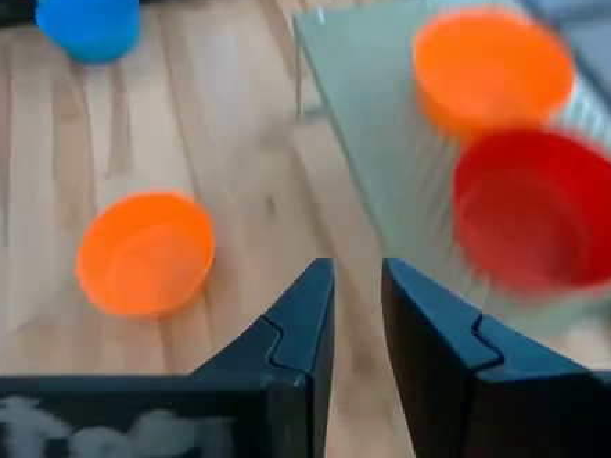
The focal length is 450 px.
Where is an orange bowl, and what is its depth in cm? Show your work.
Position in the image: (147, 244)
Edge pixels: (145, 193), (145, 314)
Size in pixels = 314 - 193 = 121 px
True size: about 11.2 cm
Distance from the camera = focal length * true size / size in pixels = 450 * 11.2 / 121 = 41.7 cm
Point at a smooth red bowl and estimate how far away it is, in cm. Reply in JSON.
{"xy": [550, 210], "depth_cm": 31.6}
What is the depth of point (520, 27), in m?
0.360
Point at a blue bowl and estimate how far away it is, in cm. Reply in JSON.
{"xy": [87, 11], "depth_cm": 59.6}
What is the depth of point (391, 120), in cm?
36.1
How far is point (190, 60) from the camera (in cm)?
58.1
